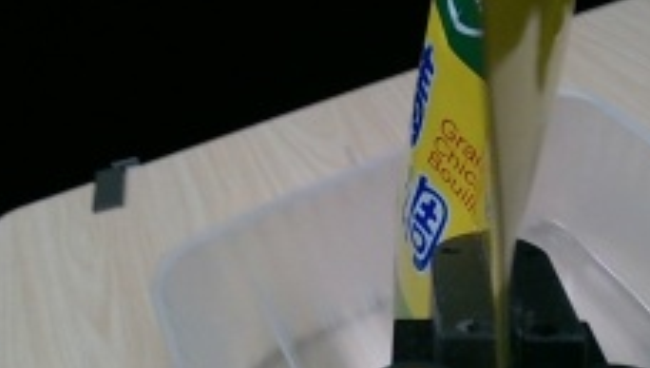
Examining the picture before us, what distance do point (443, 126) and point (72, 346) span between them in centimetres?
32.7

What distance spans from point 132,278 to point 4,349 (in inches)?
3.12

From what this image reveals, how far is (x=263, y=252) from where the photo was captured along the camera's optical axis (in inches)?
12.13

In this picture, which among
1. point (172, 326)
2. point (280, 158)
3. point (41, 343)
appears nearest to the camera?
point (172, 326)

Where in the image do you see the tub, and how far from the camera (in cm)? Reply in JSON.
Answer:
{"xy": [249, 309], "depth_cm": 32.1}

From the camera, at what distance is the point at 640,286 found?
316 millimetres

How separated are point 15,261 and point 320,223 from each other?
23.9 centimetres

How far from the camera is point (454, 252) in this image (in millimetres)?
102

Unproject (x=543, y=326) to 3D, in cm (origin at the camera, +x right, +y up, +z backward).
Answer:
(2.8, -1.8, -7.5)

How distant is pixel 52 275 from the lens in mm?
424

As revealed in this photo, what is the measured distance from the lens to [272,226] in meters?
0.303

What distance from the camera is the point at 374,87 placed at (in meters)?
0.515

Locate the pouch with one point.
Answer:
(488, 67)

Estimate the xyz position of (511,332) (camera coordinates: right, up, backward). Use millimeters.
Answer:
(24, -19, -76)

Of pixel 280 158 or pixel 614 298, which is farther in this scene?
pixel 280 158

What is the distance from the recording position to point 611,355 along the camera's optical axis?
0.297 m

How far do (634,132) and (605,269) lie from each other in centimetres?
8.9

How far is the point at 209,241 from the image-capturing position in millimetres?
290

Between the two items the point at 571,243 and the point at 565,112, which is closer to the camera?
the point at 565,112
